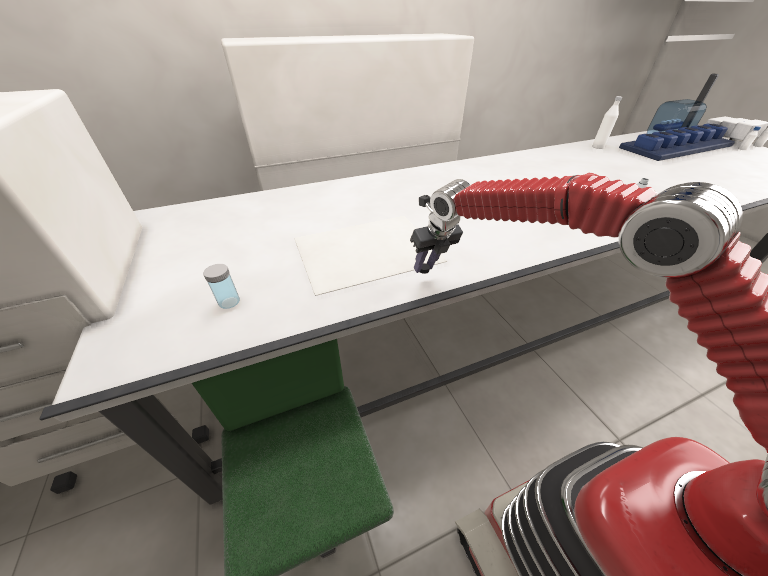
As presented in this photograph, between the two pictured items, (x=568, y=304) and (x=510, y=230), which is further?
(x=568, y=304)

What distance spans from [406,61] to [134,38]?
4.759 feet

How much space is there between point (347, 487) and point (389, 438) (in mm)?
605

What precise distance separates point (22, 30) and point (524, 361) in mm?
3049

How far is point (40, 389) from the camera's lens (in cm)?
92.6

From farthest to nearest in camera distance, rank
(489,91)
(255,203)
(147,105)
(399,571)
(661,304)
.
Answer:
(489,91) > (661,304) > (147,105) > (255,203) > (399,571)

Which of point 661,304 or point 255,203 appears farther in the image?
point 661,304

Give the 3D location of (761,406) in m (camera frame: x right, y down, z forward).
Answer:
(0.483, 0.152, 0.404)

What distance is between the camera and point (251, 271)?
1.05 metres

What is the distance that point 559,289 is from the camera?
2.27 m

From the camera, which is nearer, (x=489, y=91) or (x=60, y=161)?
(x=60, y=161)

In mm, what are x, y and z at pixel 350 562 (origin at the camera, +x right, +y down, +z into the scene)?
(-121, 990, 1140)

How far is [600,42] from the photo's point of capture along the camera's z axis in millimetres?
2724

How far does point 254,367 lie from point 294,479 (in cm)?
35.0

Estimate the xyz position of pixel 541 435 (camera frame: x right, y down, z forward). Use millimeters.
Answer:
(739, 692, 1483)

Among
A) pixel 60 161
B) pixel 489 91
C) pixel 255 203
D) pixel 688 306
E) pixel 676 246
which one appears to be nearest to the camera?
pixel 676 246

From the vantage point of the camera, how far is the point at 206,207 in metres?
1.39

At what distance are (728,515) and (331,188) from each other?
1.56m

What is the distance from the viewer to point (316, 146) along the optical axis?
176.5 cm

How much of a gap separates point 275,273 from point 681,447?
1.10 meters

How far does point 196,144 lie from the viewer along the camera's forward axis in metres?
2.07

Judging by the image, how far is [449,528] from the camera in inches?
47.85

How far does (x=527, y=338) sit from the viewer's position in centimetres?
192.4
